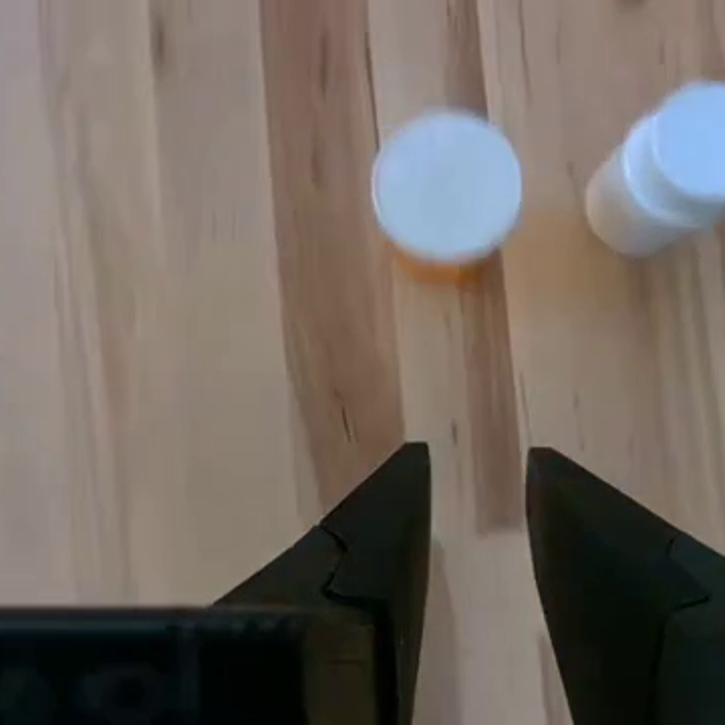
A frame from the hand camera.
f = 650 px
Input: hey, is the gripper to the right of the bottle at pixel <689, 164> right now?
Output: no
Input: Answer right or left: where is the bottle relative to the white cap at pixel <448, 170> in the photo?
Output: right
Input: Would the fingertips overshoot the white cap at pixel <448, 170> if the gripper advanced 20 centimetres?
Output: yes
